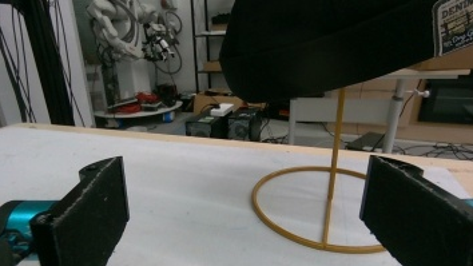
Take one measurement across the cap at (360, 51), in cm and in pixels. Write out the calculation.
Actual size ≈ 14.6 cm
Endpoints: (221, 51), (452, 51)
Size in the image = 452 − 221 = 231 px
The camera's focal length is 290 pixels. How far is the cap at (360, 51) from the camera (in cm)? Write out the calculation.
Depth = focal length × actual size ÷ size in the image = 290 × 14.6 ÷ 231 = 18.3 cm
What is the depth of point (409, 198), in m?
0.081
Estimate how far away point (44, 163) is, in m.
0.429
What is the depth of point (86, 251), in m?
0.071
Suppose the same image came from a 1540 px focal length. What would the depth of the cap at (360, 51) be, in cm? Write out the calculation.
Depth = focal length × actual size ÷ size in the image = 1540 × 14.6 ÷ 231 = 97.3 cm
